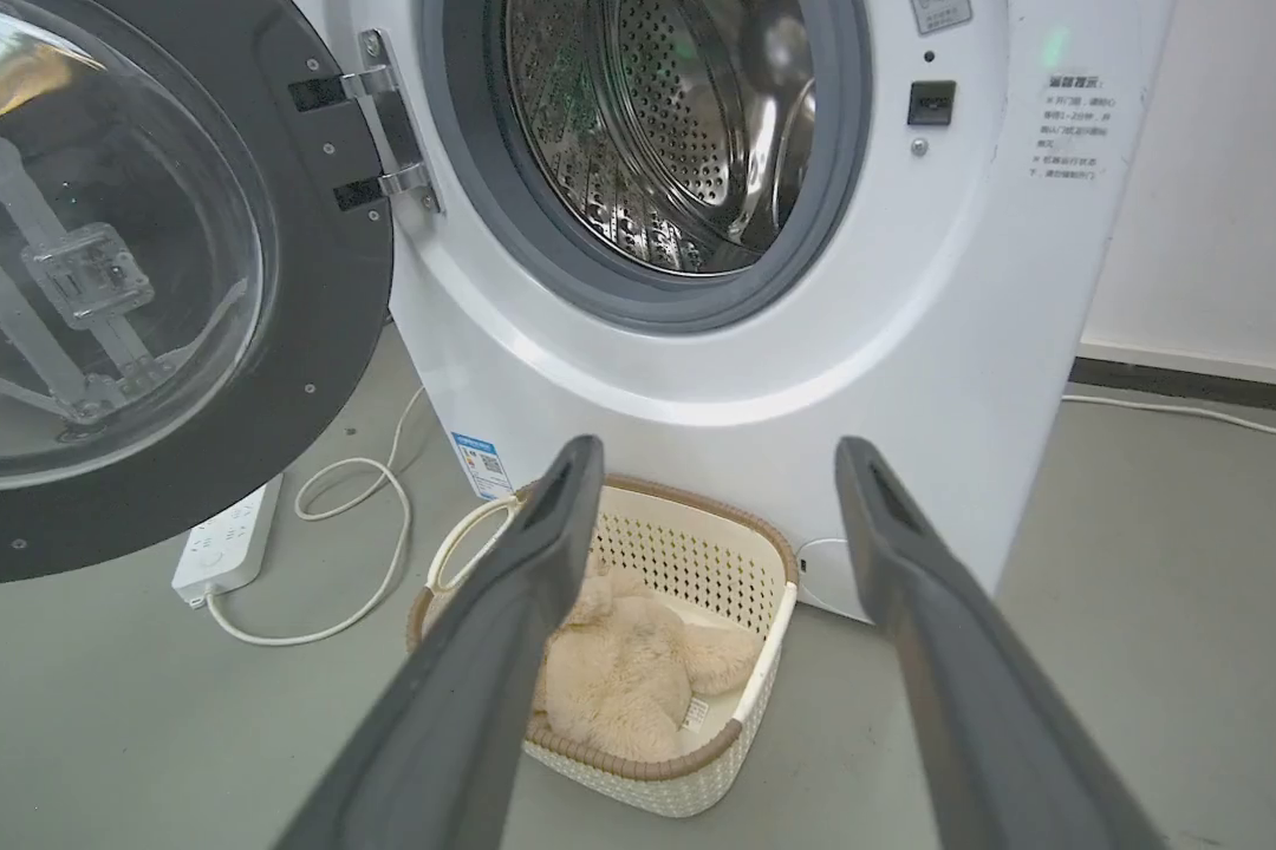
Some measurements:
If the white power strip were slid sideways to the nearer side edge of the photo, which edge would it reach, right or left?
[a] right
[b] left
[b]
Is the white power strip closer to the image's right edge than to its left edge?
[a] no
[b] yes
[a]
